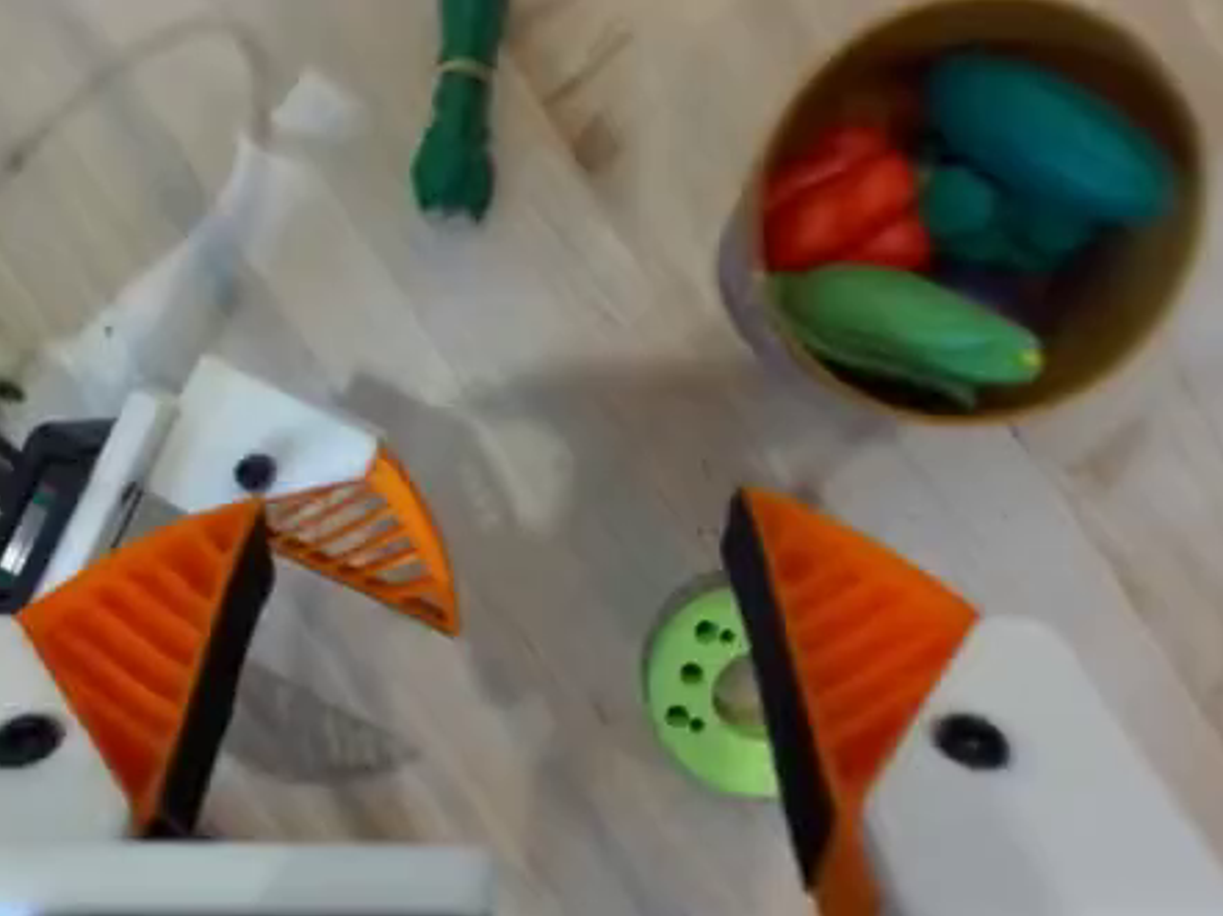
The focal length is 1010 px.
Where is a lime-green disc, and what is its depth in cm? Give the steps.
Location: (720, 751)
Edges: (682, 605), (721, 789)
Size in pixels = √((721 − 682)² + (789 − 605)²) = 188 px
Real size ≈ 8.0 cm
Distance = focal length × real size / size in pixels = 1010 × 8.0 / 188 = 43.0 cm
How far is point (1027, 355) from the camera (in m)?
0.324
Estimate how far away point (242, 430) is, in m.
0.262
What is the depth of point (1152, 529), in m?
0.420
